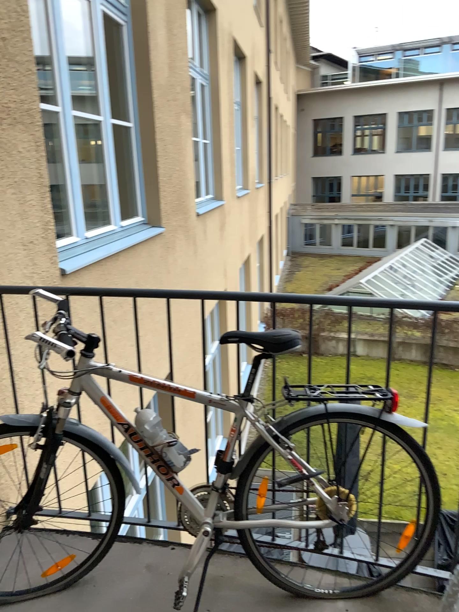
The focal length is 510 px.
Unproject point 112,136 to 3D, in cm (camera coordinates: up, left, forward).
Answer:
(131, 93, 407)

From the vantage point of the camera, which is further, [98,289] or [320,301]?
[98,289]

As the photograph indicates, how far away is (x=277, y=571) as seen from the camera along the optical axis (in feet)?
5.96

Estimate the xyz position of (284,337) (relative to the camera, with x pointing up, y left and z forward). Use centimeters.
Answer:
(-12, -18, 162)

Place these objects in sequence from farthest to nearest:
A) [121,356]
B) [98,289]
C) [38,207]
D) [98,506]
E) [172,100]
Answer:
1. [172,100]
2. [121,356]
3. [38,207]
4. [98,506]
5. [98,289]

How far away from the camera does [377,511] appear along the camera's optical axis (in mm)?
1717

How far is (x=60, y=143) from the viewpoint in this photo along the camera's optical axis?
305 cm

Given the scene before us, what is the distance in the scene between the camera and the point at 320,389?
69.3 inches

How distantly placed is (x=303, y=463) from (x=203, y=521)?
0.39 metres

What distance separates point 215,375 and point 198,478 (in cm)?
35

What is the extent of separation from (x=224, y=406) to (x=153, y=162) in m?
3.28

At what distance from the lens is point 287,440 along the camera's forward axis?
1824mm

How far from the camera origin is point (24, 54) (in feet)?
7.18

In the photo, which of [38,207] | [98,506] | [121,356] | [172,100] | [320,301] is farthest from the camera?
[172,100]

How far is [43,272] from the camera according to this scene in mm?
2400

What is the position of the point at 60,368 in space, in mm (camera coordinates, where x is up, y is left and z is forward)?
(-329, 805, 2424)

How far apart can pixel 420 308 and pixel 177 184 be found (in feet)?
12.0

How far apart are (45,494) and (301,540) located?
1.03m

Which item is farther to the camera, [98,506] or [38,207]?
[38,207]

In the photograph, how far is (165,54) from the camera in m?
4.52

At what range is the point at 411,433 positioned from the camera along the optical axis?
169 cm

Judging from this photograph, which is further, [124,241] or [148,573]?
[124,241]

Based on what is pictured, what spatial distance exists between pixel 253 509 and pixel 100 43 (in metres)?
3.46
